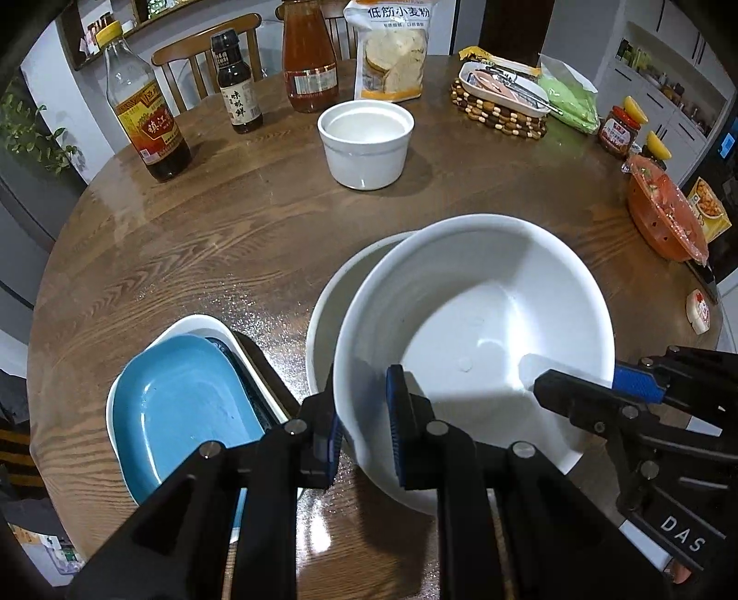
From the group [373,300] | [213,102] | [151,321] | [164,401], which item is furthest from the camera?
[213,102]

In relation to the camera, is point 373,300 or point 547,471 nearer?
point 547,471

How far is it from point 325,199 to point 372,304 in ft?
0.586

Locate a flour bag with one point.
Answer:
(392, 51)

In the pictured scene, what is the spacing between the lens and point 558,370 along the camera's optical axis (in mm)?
109

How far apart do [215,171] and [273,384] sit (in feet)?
0.850

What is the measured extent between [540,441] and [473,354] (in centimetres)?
5.5

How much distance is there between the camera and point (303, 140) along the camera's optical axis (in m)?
0.289

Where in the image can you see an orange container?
(664, 213)

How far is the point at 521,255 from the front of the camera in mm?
106

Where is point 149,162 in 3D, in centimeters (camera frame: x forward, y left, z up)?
(23.5, 27.1, 17.1)

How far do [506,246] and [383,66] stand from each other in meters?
0.319

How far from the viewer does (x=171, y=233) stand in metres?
0.235

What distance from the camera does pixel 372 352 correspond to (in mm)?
112

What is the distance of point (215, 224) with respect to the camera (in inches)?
9.30

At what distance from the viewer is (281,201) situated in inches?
9.65

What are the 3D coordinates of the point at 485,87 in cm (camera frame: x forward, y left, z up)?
(28.0, -15.6, 29.1)

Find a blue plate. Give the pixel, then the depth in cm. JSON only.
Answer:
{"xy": [184, 406], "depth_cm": 15.7}

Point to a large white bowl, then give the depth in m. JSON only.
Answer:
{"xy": [485, 332], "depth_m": 0.130}

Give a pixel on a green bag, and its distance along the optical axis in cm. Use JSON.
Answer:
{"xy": [569, 99], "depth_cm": 29.8}

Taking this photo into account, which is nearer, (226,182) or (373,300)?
(373,300)

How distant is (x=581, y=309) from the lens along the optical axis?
0.095 m

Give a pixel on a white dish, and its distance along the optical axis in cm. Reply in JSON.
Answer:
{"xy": [216, 325], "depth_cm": 16.6}
